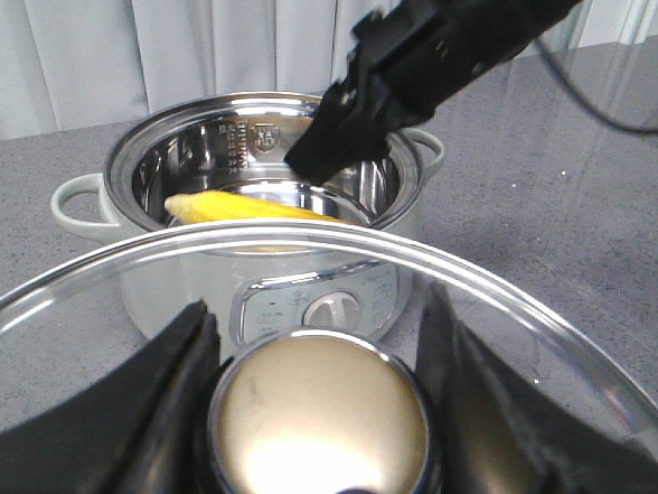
Give me the range from the camera to the corn at <251, 208>. Answer in centimetres.

38.7

From the camera, how far is the point at <317, 309>? Answer in centimetres.

34.5

How far is the pot at <217, 277> from where the picture was taken? Answer in centimetres.

33.6

depth of the point at <617, 214>
Answer in centimetres.

61.6

What's the depth of the grey bench at <554, 204> in this frame? Answer in centimetres.

62.8

